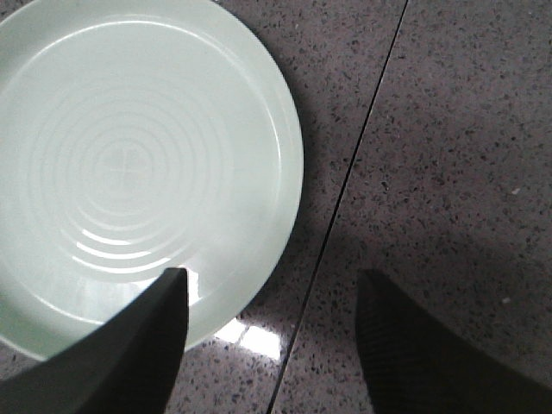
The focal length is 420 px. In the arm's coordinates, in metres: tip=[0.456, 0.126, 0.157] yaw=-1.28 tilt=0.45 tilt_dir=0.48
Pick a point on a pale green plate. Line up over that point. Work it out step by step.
Pale green plate: pixel (130, 172)
Where the gripper would land: (287, 264)
Offset right in the picture ≈ -0.085 m
Offset up in the picture ≈ 0.046 m
Picture right, in the arm's axes = (cos(yaw), sin(yaw)) = (cos(-1.28), sin(-1.28)) = (0.287, -0.958)
Picture up, in the arm's axes = (-sin(yaw), cos(yaw)) = (0.958, 0.287)
Move = offset right · picture right + offset up · picture up = -0.085 · (0.287, -0.958) + 0.046 · (0.958, 0.287) = (0.020, 0.095) m
Goal = tip + move = (0.456, 0.126) + (0.020, 0.095) = (0.476, 0.221) m
Distance to move = √(0.020² + 0.095²) = 0.097 m
Lined up to begin with (within 0.02 m)? 0.097 ≥ 0.02, so no
